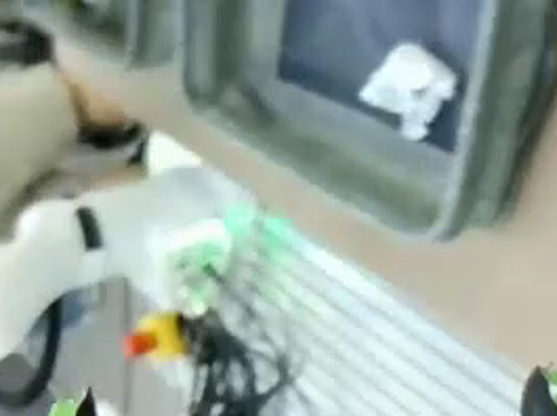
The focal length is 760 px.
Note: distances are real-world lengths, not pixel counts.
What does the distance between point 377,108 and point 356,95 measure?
0.023m

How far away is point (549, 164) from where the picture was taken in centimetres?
45.5

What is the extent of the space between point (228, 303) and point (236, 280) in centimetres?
3.7

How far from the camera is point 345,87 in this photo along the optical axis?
574mm

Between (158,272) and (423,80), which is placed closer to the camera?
(423,80)

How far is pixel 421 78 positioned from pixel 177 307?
61.3 centimetres

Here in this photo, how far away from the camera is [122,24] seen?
2.537 ft

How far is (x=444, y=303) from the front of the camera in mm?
545

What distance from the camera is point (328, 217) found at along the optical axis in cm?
62.6

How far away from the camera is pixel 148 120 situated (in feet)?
2.728

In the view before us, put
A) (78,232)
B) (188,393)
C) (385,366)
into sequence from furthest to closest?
(188,393) > (78,232) > (385,366)

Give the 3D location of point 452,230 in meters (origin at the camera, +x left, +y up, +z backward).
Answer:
(-0.101, -0.013, -0.438)

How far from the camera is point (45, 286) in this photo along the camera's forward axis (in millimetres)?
853

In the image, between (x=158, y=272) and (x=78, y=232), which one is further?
(x=158, y=272)

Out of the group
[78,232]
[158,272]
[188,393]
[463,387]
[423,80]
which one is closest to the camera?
[423,80]

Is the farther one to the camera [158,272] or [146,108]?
[158,272]

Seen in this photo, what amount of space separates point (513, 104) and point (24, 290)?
0.599 metres

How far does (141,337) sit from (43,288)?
0.925 ft

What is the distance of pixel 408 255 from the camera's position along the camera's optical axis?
0.565m

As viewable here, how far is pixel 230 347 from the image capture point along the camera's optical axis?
40.43 inches

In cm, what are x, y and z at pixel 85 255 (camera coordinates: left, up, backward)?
(22.9, -5.6, -89.4)

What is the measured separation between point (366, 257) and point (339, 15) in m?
0.188

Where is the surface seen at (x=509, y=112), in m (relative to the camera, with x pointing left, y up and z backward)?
(-0.133, 0.055, -0.428)
